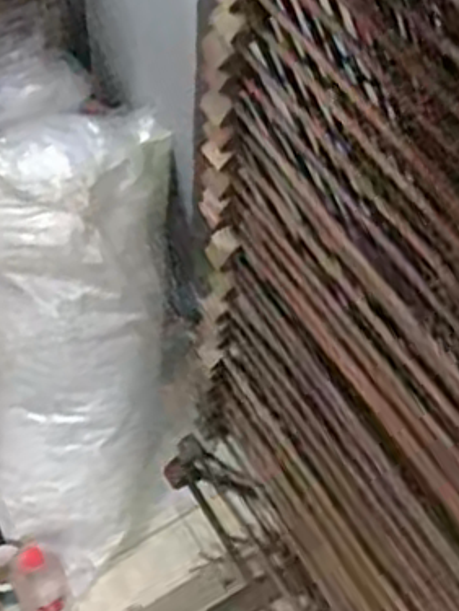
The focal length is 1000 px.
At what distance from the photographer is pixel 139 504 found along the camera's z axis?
1878 millimetres

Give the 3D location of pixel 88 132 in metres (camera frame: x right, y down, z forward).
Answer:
(-0.240, -0.294, 1.684)

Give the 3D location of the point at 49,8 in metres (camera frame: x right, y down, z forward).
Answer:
(-0.324, -0.534, 1.770)

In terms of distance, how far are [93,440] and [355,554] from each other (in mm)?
482

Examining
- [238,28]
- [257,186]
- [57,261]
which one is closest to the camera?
[238,28]

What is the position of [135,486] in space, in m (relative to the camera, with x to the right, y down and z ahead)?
(-0.173, 0.331, 1.859)

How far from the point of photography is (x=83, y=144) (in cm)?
163.5

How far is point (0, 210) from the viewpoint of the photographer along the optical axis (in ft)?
5.18

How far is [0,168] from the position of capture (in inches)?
63.61

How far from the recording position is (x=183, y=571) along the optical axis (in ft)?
6.24

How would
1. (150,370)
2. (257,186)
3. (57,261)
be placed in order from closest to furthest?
(257,186) → (57,261) → (150,370)

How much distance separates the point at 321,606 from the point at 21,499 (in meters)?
0.54

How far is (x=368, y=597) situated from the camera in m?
1.70

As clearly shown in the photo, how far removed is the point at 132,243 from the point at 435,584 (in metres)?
0.75

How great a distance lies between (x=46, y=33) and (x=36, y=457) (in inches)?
29.91

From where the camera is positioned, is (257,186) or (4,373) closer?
(257,186)

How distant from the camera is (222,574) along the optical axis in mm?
1826

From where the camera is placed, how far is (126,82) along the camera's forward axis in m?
1.85

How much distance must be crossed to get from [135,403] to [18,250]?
38.2cm

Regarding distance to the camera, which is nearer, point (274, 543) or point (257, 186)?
point (257, 186)

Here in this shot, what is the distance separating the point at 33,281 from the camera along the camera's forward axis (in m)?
1.64

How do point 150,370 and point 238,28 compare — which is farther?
point 150,370

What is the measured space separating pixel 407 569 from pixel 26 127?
3.149 feet
